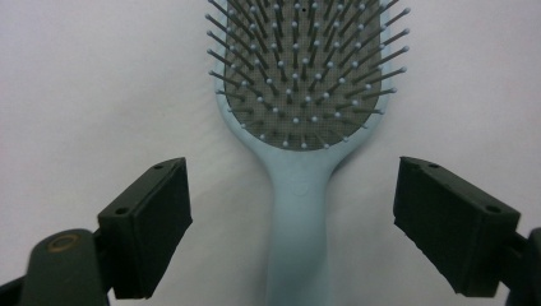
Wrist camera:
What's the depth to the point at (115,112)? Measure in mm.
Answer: About 131 millimetres.
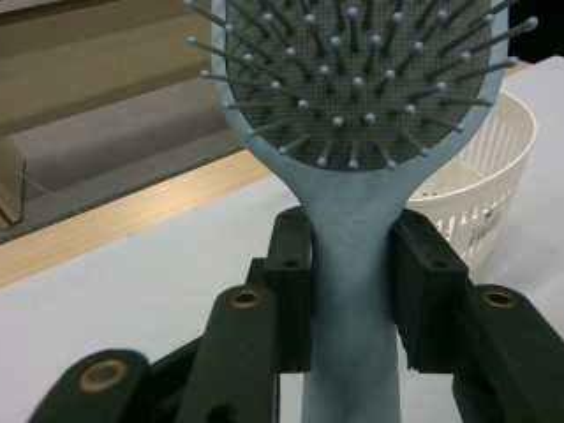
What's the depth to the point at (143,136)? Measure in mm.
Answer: About 2002 millimetres.
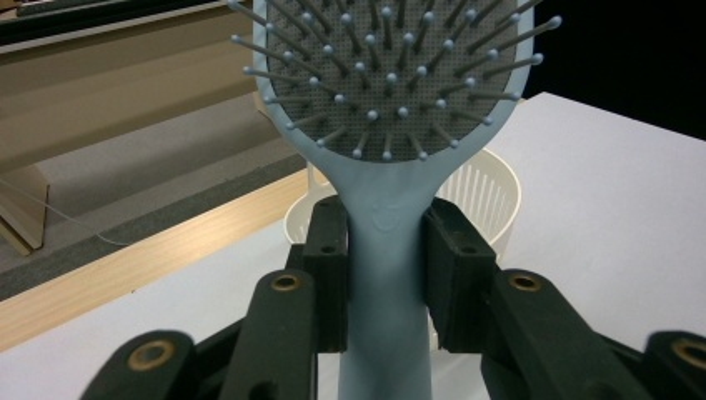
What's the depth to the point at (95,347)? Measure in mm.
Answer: About 283 millimetres.
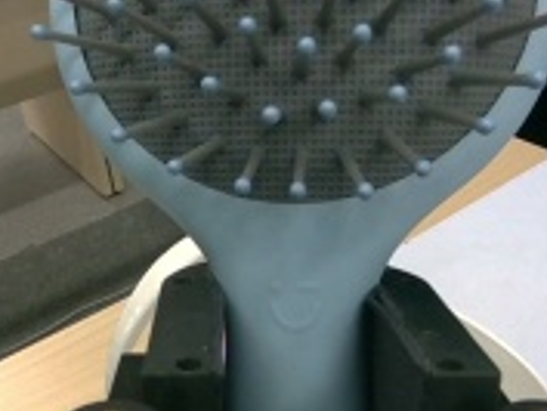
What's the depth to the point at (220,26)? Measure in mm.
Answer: About 85 millimetres.
